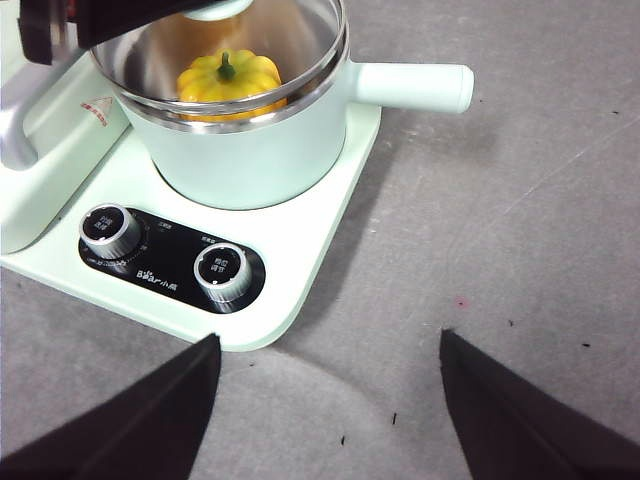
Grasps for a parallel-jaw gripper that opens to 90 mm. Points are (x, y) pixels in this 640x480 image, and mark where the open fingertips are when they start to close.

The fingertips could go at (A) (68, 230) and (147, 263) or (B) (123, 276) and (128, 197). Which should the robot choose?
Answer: A

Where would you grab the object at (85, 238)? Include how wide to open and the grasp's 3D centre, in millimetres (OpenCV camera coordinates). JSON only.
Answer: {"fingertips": [[85, 207], [155, 258]], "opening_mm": 71, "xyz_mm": [-144, -4, 312]}

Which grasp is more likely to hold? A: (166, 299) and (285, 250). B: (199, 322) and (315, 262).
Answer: A

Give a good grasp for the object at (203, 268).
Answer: [[166, 267], [288, 284]]

